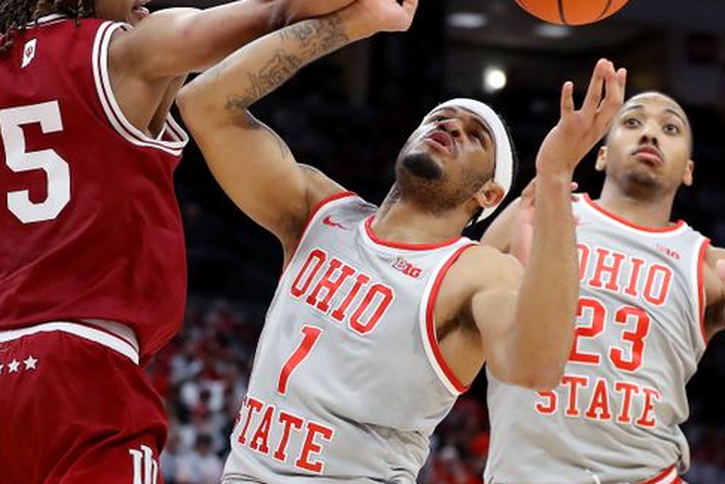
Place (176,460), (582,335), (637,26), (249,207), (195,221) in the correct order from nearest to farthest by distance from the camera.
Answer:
1. (249,207)
2. (582,335)
3. (176,460)
4. (195,221)
5. (637,26)

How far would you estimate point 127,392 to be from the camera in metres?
3.47

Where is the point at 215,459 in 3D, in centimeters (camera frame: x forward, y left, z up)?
(1446, 131, -192)

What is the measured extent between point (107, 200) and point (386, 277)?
107 centimetres

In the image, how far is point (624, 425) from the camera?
5.48 meters

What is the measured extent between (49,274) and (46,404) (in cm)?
29

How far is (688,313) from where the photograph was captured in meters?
5.73

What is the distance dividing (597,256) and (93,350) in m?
2.71

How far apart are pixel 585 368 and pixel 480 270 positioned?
1334 mm

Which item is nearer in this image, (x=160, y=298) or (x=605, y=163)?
(x=160, y=298)

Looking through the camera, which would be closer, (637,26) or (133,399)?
(133,399)

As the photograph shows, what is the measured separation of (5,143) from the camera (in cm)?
358

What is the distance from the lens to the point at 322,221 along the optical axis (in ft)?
15.1

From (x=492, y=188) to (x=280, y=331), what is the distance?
75 cm

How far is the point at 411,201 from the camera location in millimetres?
4587

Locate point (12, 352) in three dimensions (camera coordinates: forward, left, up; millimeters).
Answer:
(3471, 749, -236)

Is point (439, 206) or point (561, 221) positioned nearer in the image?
point (561, 221)

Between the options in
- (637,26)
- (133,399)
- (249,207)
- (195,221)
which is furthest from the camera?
(637,26)

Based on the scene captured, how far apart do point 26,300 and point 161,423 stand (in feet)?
1.31

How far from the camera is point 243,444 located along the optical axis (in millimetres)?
4331

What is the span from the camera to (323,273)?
4.45 meters

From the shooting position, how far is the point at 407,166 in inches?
179

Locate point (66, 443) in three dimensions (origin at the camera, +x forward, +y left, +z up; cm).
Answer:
(339, 62, -42)
